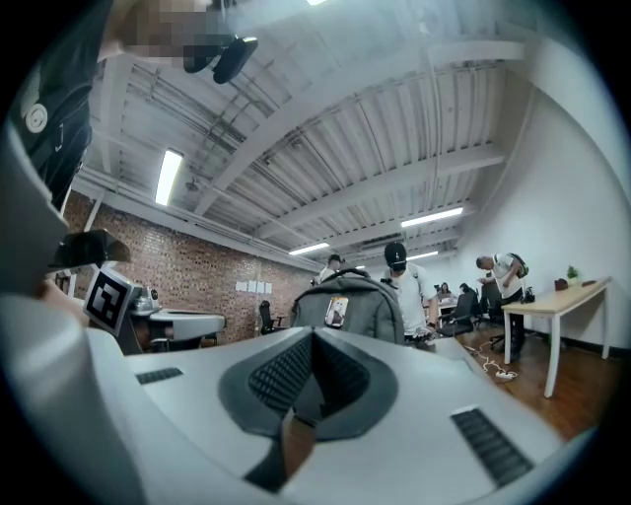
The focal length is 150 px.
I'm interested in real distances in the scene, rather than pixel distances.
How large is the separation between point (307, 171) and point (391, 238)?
3.344 m

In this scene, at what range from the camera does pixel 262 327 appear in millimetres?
3233

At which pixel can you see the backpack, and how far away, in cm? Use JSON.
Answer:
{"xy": [347, 304], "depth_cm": 34.8}

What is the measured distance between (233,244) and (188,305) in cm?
171.6

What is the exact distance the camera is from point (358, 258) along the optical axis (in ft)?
16.864

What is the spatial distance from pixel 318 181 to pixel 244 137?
4.329ft

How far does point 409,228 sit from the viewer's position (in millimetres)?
3778

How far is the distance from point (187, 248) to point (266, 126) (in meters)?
2.862

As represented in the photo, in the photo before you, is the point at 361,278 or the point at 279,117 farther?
the point at 279,117

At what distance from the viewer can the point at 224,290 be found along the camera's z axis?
316.2cm

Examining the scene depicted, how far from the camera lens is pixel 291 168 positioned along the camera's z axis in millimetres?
2074

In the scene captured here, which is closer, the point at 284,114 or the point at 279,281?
the point at 284,114

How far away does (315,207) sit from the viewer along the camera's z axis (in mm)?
2794

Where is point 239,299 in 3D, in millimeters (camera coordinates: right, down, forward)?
(-1893, 1212, 3424)

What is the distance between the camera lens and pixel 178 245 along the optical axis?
97.58 inches

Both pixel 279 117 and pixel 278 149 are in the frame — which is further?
pixel 278 149

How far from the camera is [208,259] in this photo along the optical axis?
9.806 feet

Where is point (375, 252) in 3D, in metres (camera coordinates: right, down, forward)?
(1.959, 0.060, 4.620)
